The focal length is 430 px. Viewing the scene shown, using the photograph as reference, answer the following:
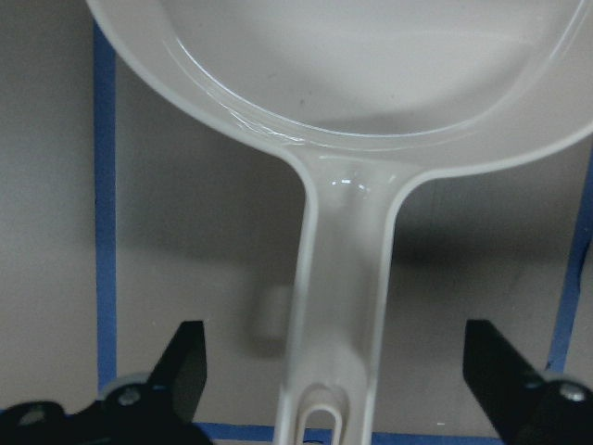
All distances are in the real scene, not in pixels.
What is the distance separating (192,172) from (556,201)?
0.180m

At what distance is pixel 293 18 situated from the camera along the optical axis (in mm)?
193

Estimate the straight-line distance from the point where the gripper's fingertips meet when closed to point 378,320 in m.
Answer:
0.030

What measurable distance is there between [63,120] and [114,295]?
0.288ft

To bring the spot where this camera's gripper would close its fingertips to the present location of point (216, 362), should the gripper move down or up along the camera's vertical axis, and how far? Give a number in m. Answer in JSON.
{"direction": "down", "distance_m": 0.035}

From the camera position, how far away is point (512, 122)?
0.192 meters

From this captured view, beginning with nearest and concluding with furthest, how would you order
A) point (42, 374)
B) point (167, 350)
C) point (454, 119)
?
1. point (167, 350)
2. point (454, 119)
3. point (42, 374)

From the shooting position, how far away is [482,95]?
0.201 m

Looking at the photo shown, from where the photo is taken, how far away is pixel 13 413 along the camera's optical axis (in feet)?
0.298

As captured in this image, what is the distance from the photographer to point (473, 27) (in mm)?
195

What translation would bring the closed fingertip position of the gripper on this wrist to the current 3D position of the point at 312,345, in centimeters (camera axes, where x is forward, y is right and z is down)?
(2.1, -0.8, 1.3)

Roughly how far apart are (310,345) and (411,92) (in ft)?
0.401

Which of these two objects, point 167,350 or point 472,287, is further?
point 472,287

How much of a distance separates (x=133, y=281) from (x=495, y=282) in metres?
0.184

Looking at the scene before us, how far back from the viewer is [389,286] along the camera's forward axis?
0.221 meters

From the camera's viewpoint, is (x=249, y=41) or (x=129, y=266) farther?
(x=129, y=266)

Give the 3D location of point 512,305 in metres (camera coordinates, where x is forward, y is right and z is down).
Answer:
(0.224, 0.108, 0.043)

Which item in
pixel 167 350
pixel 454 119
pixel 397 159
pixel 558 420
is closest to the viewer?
pixel 558 420

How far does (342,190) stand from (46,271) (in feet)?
0.509

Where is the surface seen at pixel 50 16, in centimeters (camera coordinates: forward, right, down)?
(19.5, -11.5, -9.3)

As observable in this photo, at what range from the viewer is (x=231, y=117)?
18.9 centimetres

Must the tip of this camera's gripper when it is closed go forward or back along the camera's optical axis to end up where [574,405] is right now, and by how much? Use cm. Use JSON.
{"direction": "back", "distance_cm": 6.7}

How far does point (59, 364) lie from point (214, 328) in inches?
3.30

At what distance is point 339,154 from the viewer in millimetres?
173

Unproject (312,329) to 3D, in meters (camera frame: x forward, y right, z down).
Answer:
(0.180, 0.004, 0.045)

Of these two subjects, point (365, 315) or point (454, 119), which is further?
point (454, 119)

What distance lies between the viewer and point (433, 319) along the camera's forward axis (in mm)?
225
